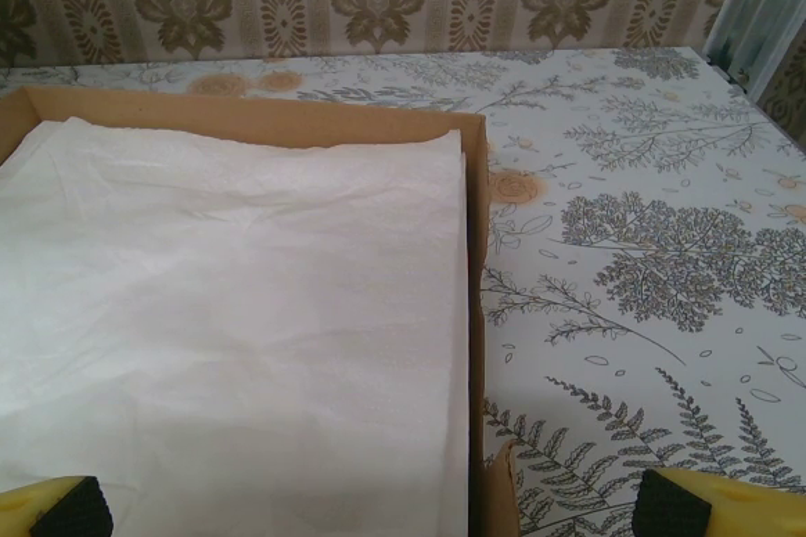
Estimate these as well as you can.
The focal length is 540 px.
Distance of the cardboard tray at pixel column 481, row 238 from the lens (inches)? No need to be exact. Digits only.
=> 8
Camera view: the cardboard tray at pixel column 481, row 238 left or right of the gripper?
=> right
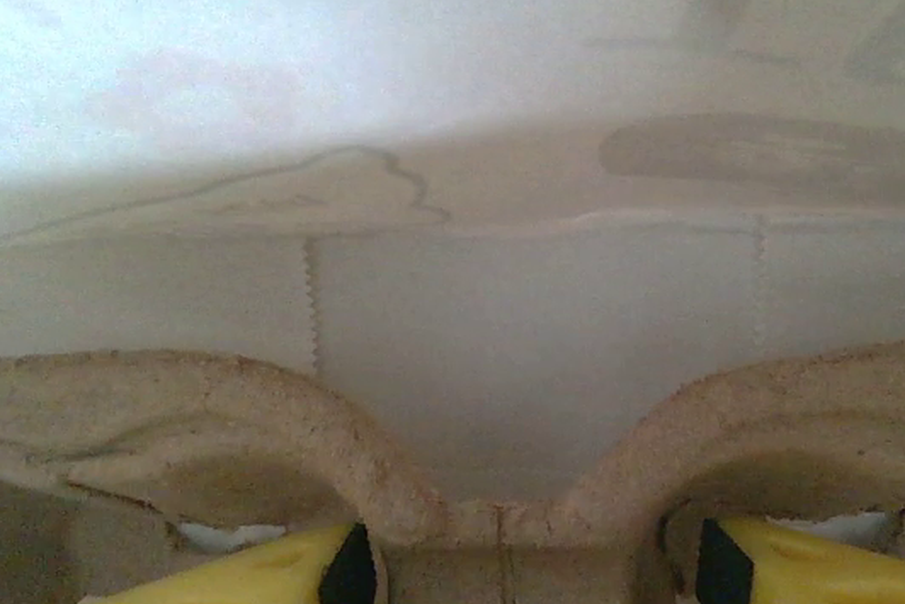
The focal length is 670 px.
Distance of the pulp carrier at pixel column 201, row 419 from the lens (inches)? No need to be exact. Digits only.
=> 3
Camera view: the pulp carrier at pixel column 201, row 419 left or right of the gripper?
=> left
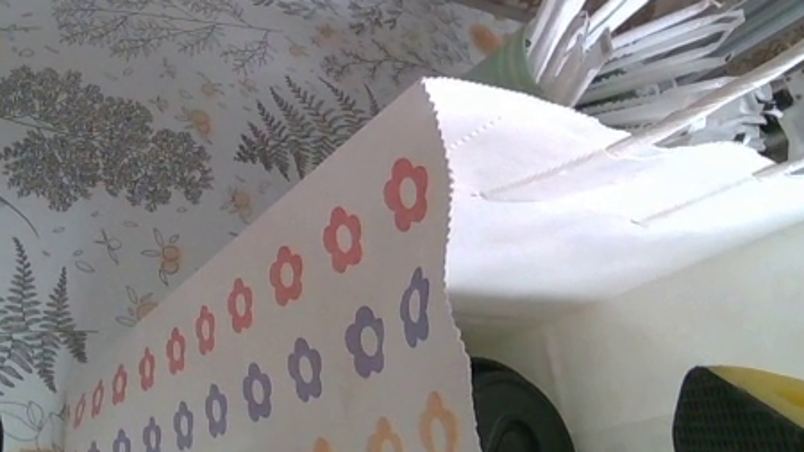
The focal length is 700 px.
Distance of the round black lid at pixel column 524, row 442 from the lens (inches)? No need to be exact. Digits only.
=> 12
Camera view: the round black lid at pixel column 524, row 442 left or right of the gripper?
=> right
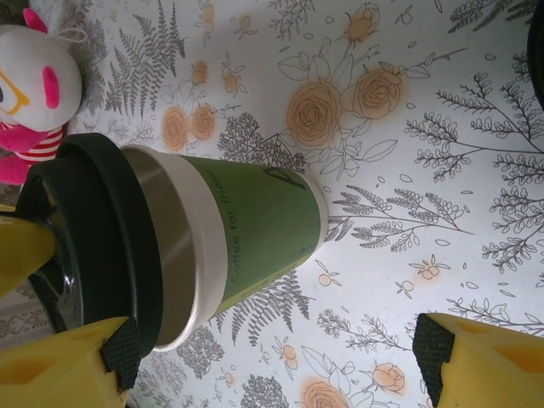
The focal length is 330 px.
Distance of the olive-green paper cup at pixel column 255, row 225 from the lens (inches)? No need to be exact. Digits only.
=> 6
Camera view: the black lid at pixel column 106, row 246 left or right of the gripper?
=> left
